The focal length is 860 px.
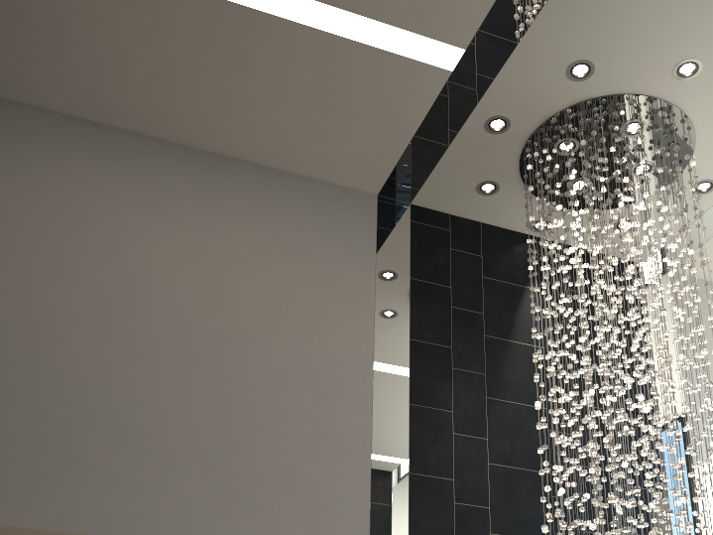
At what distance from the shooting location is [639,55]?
6.08 m

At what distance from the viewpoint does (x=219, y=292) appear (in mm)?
6360

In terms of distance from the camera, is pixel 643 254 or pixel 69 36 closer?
pixel 69 36

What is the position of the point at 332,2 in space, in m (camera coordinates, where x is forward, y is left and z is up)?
(5.82, 0.15, 1.62)

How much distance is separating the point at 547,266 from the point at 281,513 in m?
2.61

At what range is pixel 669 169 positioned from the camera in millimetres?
6319

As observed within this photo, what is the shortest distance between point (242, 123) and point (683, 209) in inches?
127

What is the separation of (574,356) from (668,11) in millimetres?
2282

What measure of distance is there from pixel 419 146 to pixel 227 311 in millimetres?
1956

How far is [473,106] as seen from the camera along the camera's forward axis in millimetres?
6511

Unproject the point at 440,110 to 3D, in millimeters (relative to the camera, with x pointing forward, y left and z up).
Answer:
(6552, -610, 1100)

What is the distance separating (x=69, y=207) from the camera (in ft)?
20.7

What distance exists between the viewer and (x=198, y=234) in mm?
6556

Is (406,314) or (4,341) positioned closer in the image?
(4,341)

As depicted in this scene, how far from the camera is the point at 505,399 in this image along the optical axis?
6756 millimetres

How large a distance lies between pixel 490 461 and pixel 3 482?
3.46 meters

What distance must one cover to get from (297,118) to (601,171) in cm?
229

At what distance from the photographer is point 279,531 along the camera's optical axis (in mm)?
5549

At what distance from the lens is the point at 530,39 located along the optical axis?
6.00 metres

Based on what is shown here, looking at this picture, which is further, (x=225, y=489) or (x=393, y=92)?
(x=393, y=92)

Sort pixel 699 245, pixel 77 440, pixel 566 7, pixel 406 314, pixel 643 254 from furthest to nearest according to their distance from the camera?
1. pixel 643 254
2. pixel 406 314
3. pixel 699 245
4. pixel 566 7
5. pixel 77 440

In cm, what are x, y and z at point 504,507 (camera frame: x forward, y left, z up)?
(624, -112, -179)

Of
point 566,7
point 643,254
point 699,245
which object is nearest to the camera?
point 566,7
